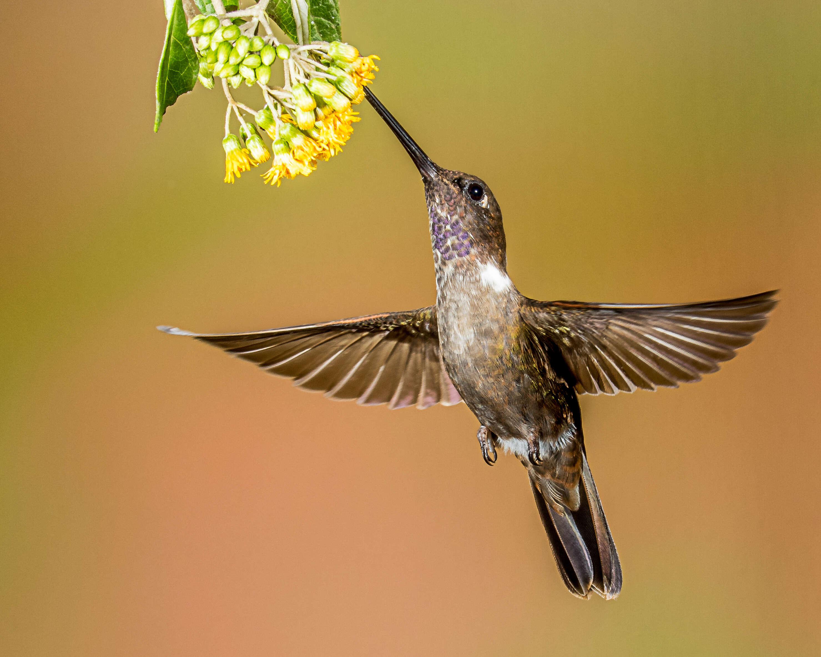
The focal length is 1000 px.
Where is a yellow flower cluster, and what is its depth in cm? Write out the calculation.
Location: (297, 108)
Endpoints: (226, 181), (355, 48)
Apparent size = sqrt((355 - 226)^2 + (181 - 48)^2) = 185 px
Actual size ≈ 3.6 cm
Distance from the camera = focal length * actual size / apparent size = 1000 * 3.6 / 185 = 19.5 cm
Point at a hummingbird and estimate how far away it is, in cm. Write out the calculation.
Location: (507, 360)
Endpoints: (163, 330), (694, 379)
Apparent size = sqrt((694 - 163)^2 + (379 - 330)^2) = 533 px
Actual size ≈ 12.4 cm
Distance from the camera = focal length * actual size / apparent size = 1000 * 12.4 / 533 = 23.3 cm
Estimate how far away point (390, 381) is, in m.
0.259
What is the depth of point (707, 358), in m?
0.212
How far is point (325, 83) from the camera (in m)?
0.194
